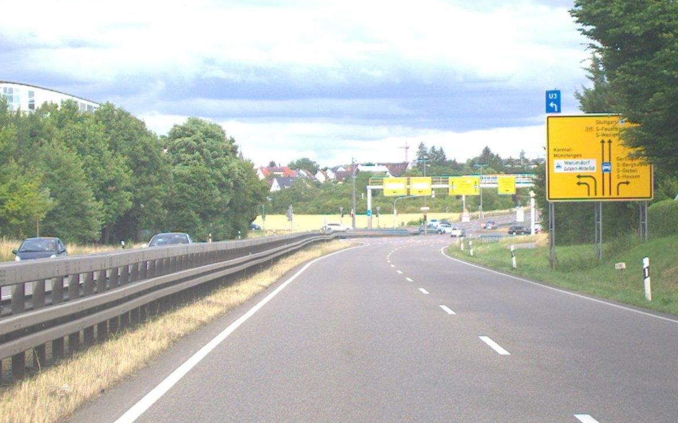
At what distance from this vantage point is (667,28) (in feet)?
169

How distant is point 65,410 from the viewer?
1579 cm

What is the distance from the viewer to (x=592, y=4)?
53062mm

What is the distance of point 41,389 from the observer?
56.4ft

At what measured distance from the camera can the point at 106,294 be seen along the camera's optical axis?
24473 mm

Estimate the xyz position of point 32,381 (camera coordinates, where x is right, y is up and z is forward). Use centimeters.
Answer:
(-281, -155, 1832)

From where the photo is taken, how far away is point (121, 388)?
1808cm

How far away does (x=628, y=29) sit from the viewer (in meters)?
54.3

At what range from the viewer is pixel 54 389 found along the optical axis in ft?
56.1

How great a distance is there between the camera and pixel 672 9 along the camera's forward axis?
5141 centimetres
